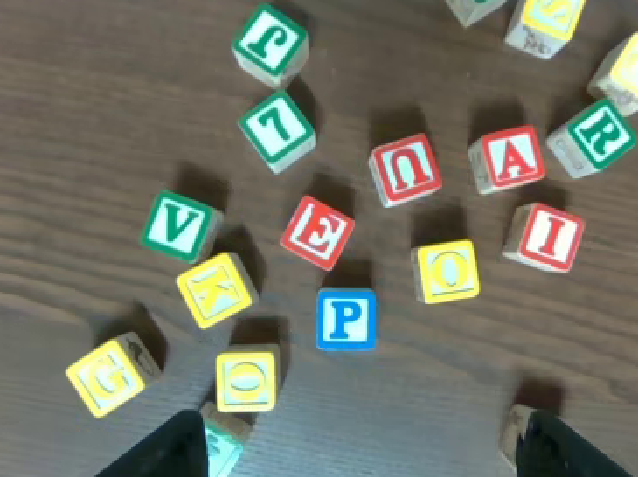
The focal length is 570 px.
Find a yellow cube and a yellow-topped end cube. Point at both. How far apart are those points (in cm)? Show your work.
Yellow cube: pixel (446, 268), depth: about 29.6 cm
Yellow-topped end cube: pixel (116, 371), depth: about 28.6 cm
Difference in the image plane: about 17.6 cm
Depth difference = 29.6 - 28.6 = 1.0 cm
Distance = sqrt(difference in the image plane^2 + depth difference^2) = sqrt(17.6^2 + 1.0^2) = 17.6 cm
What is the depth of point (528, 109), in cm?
33.2
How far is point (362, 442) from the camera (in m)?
0.32
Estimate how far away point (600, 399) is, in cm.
32.9
